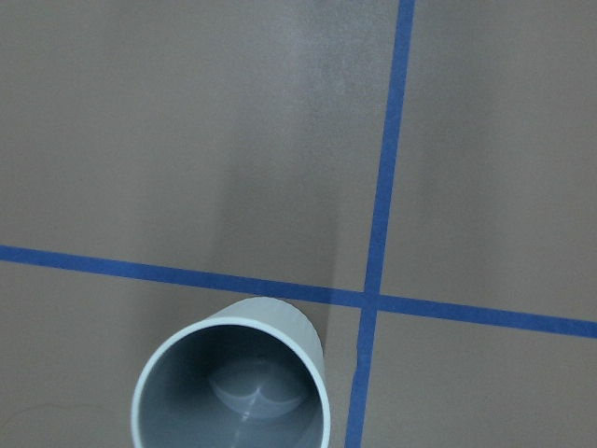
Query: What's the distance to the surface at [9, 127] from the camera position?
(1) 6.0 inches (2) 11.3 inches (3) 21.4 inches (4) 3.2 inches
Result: 2
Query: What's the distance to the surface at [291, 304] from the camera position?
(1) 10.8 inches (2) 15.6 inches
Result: 1
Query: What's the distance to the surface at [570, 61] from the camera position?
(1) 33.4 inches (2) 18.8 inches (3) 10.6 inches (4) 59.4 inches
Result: 3
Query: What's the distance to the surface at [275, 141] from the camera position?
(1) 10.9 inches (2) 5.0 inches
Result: 1
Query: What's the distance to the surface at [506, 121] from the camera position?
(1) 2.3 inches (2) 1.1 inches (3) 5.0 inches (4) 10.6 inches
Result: 4
